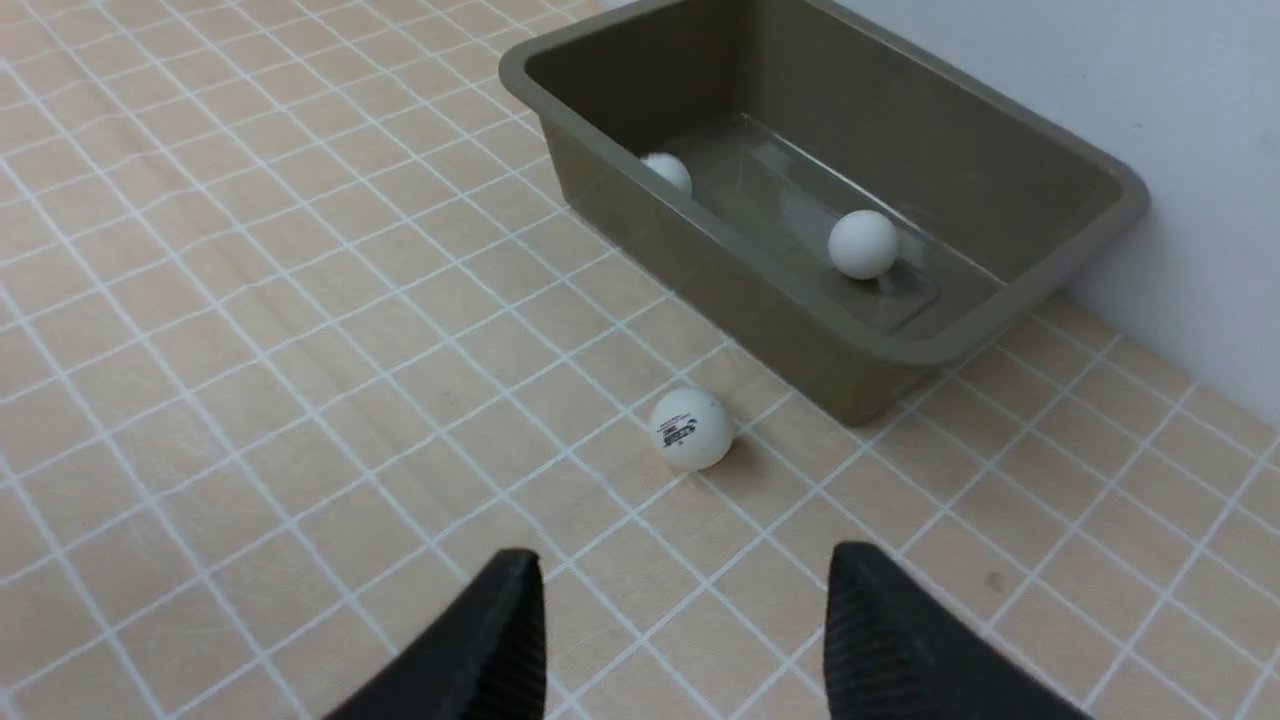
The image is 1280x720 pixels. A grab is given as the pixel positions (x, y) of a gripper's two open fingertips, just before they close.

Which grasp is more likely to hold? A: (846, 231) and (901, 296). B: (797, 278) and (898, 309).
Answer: A

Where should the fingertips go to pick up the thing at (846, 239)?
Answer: [[808, 251], [905, 280]]

